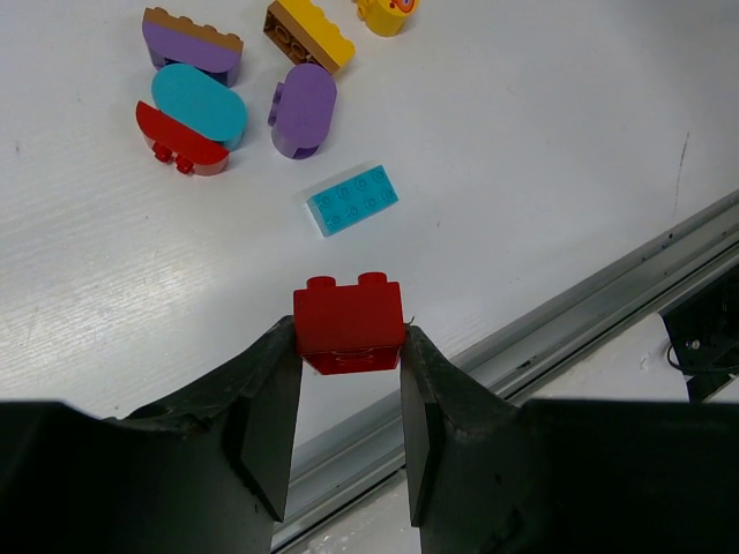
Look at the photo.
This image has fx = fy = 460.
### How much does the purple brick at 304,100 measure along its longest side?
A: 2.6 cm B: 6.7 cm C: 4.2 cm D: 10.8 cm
B

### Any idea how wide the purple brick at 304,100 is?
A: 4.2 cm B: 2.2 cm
A

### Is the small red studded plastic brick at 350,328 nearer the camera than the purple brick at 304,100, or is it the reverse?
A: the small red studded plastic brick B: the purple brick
A

